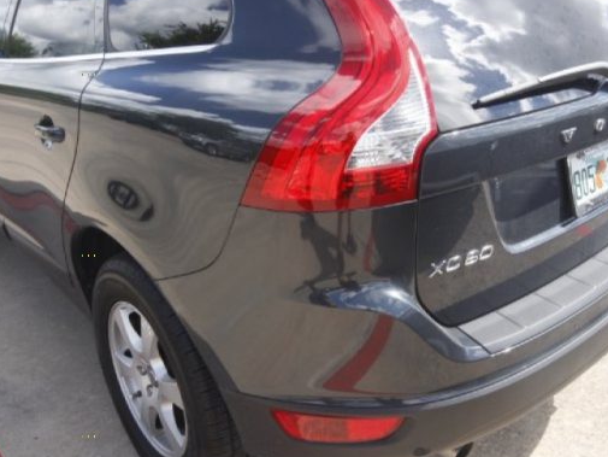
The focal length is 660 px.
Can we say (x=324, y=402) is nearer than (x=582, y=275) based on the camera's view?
Yes

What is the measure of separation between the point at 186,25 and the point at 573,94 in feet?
3.71

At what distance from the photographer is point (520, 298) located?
1781 mm

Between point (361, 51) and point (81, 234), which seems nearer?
point (361, 51)

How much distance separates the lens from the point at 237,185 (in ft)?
5.20

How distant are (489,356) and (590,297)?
0.45 metres

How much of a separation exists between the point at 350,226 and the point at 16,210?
204 cm

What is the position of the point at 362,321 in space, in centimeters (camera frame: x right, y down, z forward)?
(14, 21, 152)

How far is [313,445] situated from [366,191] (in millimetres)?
685

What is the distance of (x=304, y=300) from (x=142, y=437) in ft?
3.61

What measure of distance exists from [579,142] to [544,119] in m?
0.19

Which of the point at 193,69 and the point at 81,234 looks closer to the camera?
the point at 193,69

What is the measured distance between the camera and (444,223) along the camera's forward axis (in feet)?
5.07

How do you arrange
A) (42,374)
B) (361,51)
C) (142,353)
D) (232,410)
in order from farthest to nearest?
(42,374), (142,353), (232,410), (361,51)

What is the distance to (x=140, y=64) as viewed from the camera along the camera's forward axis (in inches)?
78.8

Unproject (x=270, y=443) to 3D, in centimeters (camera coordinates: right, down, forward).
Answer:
(-9, 56, 176)

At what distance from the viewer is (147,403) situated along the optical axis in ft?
7.44

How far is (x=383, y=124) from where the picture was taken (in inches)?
56.8

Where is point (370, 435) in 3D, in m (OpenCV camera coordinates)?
(0.16, 0.51, 1.64)

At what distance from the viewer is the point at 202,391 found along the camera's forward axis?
6.15 ft

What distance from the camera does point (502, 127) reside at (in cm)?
158

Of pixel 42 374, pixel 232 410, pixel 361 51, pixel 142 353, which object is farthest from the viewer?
pixel 42 374

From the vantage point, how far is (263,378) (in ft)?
5.51
